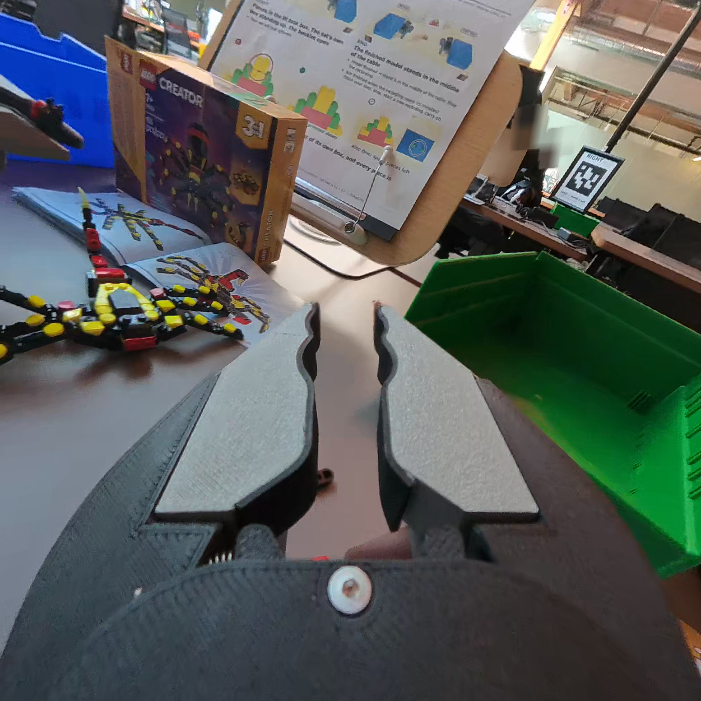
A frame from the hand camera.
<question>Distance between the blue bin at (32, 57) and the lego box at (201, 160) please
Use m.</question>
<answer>0.183m.</answer>
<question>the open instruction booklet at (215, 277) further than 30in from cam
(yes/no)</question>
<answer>No.</answer>
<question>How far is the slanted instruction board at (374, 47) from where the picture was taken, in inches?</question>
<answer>14.4in.</answer>
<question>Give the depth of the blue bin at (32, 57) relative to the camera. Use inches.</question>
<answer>12.8in.</answer>
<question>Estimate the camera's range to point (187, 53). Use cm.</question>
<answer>397.9cm.</answer>
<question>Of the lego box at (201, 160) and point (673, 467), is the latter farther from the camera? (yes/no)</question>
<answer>No.</answer>
